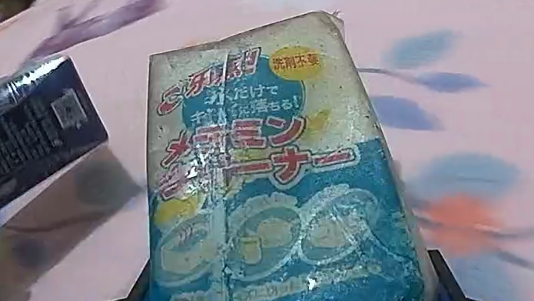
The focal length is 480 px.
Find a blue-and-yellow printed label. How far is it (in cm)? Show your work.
Location: (272, 195)
Opposite edges: (151, 226), (392, 173)
Size in pixels = √((392 - 151)² + (226 - 173)²) = 247 px
Physical size ≈ 5.4 cm
Depth = focal length × physical size / size in pixels = 480 × 5.4 / 247 = 10.5 cm
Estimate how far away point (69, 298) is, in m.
0.172
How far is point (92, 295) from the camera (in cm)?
17.1
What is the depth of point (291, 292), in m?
0.087
